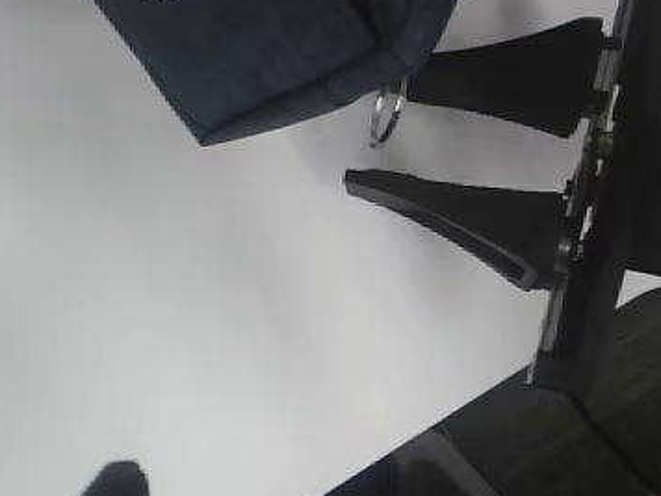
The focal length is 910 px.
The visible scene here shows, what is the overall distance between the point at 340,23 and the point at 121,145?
13.3cm

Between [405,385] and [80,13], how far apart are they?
0.21 m

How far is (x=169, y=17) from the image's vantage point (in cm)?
29.5

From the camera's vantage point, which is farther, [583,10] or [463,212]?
[583,10]

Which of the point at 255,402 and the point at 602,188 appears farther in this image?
the point at 255,402

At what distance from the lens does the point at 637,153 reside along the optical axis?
0.912ft

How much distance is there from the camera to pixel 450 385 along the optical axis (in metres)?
0.42

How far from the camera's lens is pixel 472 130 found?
1.359 ft

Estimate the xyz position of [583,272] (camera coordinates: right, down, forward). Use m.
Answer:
(0.074, 0.007, 0.276)

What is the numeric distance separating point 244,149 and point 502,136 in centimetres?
12.2

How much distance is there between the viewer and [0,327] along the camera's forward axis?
337mm

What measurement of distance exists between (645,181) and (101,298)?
0.20 m

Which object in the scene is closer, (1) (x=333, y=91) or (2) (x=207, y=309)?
(1) (x=333, y=91)

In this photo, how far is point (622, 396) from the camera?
1.36 metres

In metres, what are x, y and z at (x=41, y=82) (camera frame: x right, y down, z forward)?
(-0.108, -0.062, 0.339)

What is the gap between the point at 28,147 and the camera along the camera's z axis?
0.34 m

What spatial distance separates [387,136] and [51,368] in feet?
0.56

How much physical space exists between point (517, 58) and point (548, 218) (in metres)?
0.08

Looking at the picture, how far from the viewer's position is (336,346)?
15.48 inches

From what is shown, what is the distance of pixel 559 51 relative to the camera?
12.86 inches

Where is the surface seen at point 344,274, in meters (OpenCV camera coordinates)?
(0.006, 0.011, 0.393)
